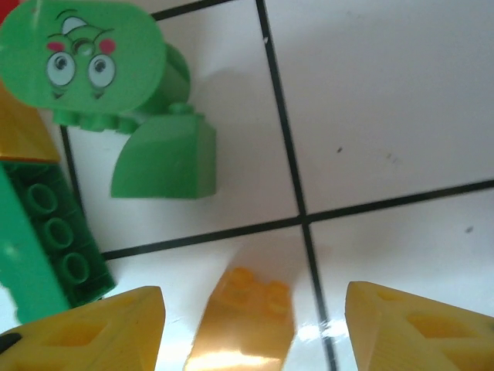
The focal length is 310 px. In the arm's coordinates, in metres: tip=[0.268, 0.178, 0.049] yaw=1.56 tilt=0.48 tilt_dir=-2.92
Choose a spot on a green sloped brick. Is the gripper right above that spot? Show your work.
Green sloped brick: at (163, 158)
Going straight down, the gripper lands at: (264, 267)
Offset right in the picture ≈ -0.031 m
Offset up in the picture ≈ 0.046 m
Picture right, in the arm's axes = (cos(yaw), sin(yaw)) = (cos(1.56), sin(1.56)) = (0.011, 1.000)
Picture up, in the arm's axes = (-sin(yaw), cos(yaw)) = (-1.000, 0.011)
Move = offset right × picture right + offset up × picture up = -0.031 × (0.011, 1.000) + 0.046 × (-1.000, 0.011) = (-0.046, -0.030) m
Goal = tip + move = (0.268, 0.178) + (-0.046, -0.030) = (0.222, 0.148) m
Length of the move = √((-0.046)² + (-0.030)²) = 0.055 m
Lined up (within 0.02 m)? 0.055 ≥ 0.02, so no
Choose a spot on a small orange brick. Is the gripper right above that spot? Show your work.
Small orange brick: at (245, 309)
Going straight down, the gripper lands at: (264, 267)
Offset right in the picture ≈ -0.006 m
Offset up in the picture ≈ -0.010 m
Picture right, in the arm's axes = (cos(yaw), sin(yaw)) = (cos(1.56), sin(1.56)) = (0.011, 1.000)
Picture up, in the arm's axes = (-sin(yaw), cos(yaw)) = (-1.000, 0.011)
Move = offset right × picture right + offset up × picture up = -0.006 × (0.011, 1.000) + (-0.010) × (-1.000, 0.011) = (0.010, -0.006) m
Goal = tip + move = (0.268, 0.178) + (0.010, -0.006) = (0.278, 0.172) m
Length of the move = √(0.010² + (-0.006)²) = 0.012 m
Lined up (within 0.02 m)? 0.012 < 0.02, so yes
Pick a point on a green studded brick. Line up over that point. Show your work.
Green studded brick: at (54, 239)
Going straight down, the gripper lands at: (264, 267)
Offset right in the picture ≈ -0.084 m
Offset up in the picture ≈ 0.015 m
Picture right, in the arm's axes = (cos(yaw), sin(yaw)) = (cos(1.56), sin(1.56)) = (0.011, 1.000)
Picture up, in the arm's axes = (-sin(yaw), cos(yaw)) = (-1.000, 0.011)
Move = offset right × picture right + offset up × picture up = -0.084 × (0.011, 1.000) + 0.015 × (-1.000, 0.011) = (-0.016, -0.084) m
Goal = tip + move = (0.268, 0.178) + (-0.016, -0.084) = (0.252, 0.094) m
Length of the move = √((-0.016)² + (-0.084)²) = 0.086 m
Already lined up (within 0.02 m)? 0.086 ≥ 0.02, so no
